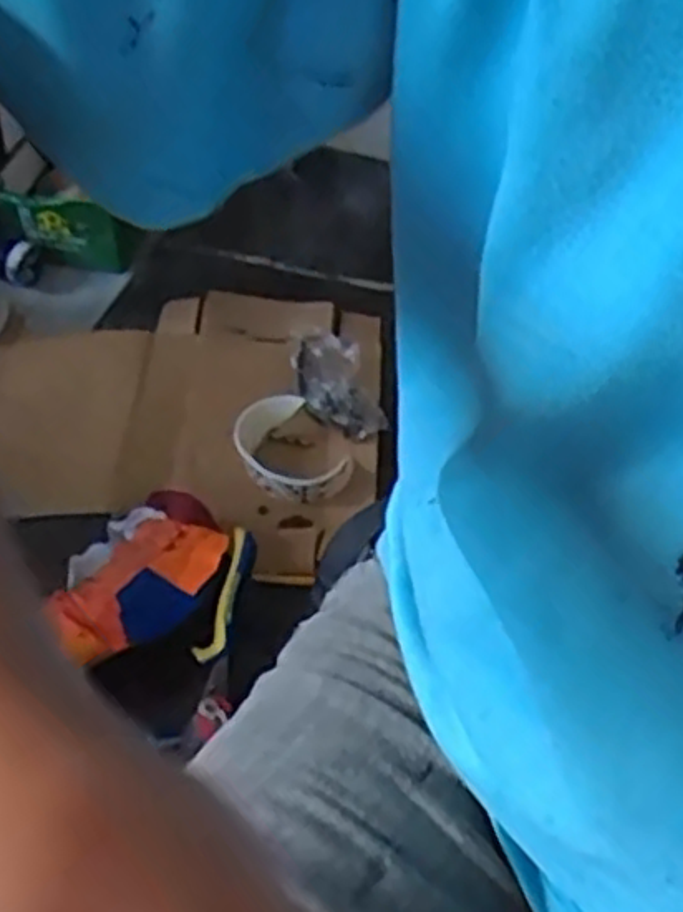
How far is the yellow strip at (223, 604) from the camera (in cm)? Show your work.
Edges: (247, 531), (203, 664)
Actual size ≈ 10.6 cm
Apparent size = sqrt((247 - 203)^2 + (664 - 531)^2) = 140 px
Focal length ≈ 990 px
Depth = focal length * actual size / apparent size = 990 * 10.6 / 140 = 75.0 cm
